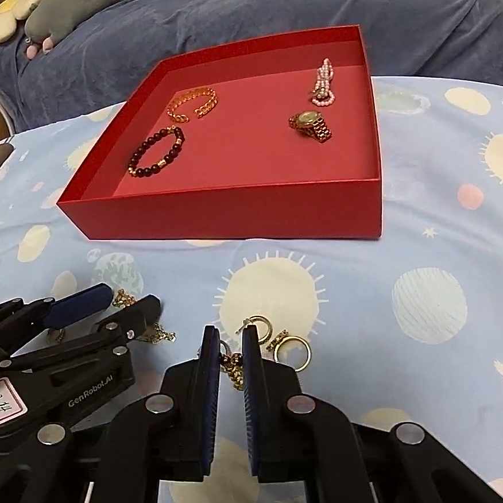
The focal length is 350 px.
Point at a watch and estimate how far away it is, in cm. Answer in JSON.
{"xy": [310, 123], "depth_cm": 27.0}
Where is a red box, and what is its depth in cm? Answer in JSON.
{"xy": [237, 157], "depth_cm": 30.2}
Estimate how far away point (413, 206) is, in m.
0.214
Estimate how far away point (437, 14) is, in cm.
51.2
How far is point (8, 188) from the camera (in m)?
0.429
